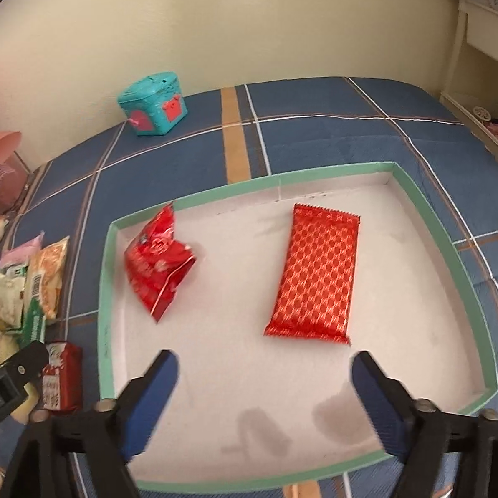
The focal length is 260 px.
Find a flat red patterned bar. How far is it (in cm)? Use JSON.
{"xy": [316, 276], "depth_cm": 18.7}
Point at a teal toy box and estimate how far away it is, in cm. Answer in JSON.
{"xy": [153, 103], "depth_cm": 26.9}
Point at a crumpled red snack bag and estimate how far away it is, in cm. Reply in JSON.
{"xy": [157, 261], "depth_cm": 17.3}
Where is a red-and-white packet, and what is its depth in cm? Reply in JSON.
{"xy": [59, 374], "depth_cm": 16.4}
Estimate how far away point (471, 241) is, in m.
0.200
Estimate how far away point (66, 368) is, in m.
0.168
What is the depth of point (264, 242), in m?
0.219
